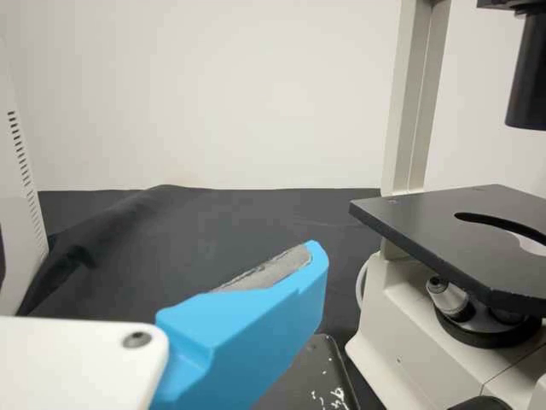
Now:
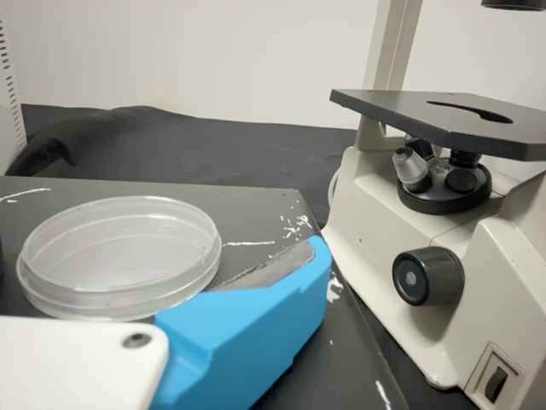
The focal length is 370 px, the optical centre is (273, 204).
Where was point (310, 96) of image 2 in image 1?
[326, 162]
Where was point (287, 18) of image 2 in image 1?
[296, 92]
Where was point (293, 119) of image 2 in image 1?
[310, 185]
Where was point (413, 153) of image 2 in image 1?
[449, 284]
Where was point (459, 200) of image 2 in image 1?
[507, 333]
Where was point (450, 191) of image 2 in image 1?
[495, 321]
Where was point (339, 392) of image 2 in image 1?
out of view
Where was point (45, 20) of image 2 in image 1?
[68, 115]
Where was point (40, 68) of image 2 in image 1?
[64, 158]
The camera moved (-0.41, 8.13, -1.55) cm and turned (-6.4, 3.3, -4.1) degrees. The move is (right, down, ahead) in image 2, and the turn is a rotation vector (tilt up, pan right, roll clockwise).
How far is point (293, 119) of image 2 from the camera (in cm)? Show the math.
Match in image 1: (310, 185)
Lens distortion: small
Without the rotation = (310, 185) rotated by (6.4, -3.3, 4.1) degrees = (292, 145)
Parallax in y = 145 - 119 = 26 px
Pixels from centre = 145 - 204 = -59 px
Depth = (focal length * move down - pixels from centre * move ahead) / parallax = (370 * 8.13 - (-59) * (-1.55)) / 26 = (3008.1 - 91.45) / 26 = 2916.65 / 26 = 112.2 cm
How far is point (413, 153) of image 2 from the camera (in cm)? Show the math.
Match in image 1: (449, 284)
Lens distortion: small
Without the rotation = (449, 284) rotated by (6.4, -3.3, 4.1) degrees = (416, 251)
Parallax in y = 251 - 153 = 98 px
Pixels from centre = 251 - 204 = 47 px
Depth = (focal length * move down - pixels from centre * move ahead) / parallax = (370 * 8.13 - 47 * (-1.55)) / 98 = (3008.1 - (-72.85)) / 98 = 3080.95 / 98 = 31.4 cm
